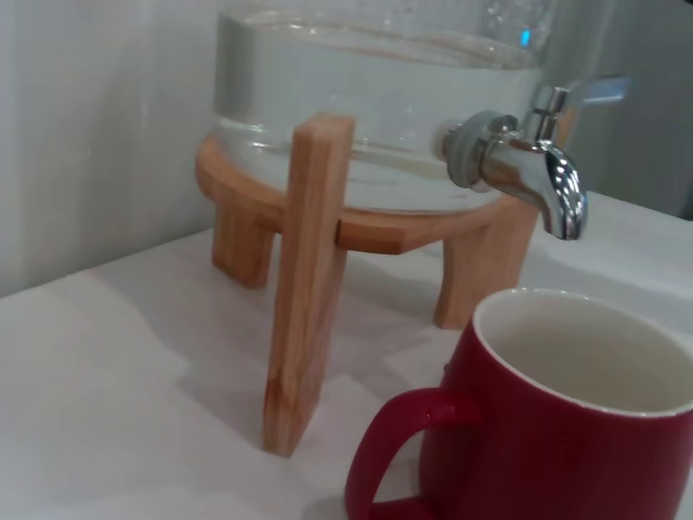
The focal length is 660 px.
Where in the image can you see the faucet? 531,168
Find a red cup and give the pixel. 563,434
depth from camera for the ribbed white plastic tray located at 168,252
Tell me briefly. I don't see a ribbed white plastic tray.
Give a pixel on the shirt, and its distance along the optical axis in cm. The camera can't see the shirt from here.
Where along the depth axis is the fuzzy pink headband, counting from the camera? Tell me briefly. I don't see the fuzzy pink headband anywhere in the frame.
